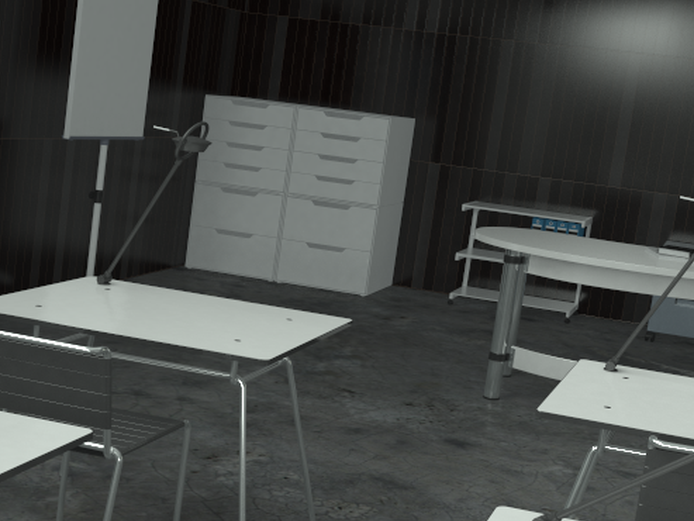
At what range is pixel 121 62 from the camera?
645 centimetres

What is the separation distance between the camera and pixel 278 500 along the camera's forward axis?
4101 mm

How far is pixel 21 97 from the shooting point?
6385mm

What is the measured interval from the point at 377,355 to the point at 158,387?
143 cm

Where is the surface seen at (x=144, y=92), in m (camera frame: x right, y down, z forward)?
(-1.07, -0.89, 6.69)

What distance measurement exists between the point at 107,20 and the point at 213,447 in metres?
2.61

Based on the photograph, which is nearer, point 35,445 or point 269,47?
point 35,445

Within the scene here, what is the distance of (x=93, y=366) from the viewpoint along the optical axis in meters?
2.98

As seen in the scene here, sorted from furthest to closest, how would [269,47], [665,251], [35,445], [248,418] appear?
1. [269,47]
2. [665,251]
3. [248,418]
4. [35,445]

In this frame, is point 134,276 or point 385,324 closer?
point 385,324

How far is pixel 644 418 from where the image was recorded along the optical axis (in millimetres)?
2958

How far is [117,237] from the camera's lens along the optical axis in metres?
7.60

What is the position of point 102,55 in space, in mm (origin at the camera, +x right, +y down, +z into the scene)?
(-1214, -1020, 6280)

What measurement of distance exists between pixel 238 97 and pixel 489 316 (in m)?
2.29

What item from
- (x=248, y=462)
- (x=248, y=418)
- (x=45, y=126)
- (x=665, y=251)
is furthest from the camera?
(x=45, y=126)

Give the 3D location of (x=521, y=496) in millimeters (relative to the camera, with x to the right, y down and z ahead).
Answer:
(615, 829, 4384)

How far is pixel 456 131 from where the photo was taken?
27.6ft

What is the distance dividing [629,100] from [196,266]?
3.09 metres

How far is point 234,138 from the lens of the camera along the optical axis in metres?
8.27

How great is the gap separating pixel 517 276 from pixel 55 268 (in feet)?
8.99

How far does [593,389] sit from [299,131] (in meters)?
5.13

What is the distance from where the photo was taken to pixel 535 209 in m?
8.29
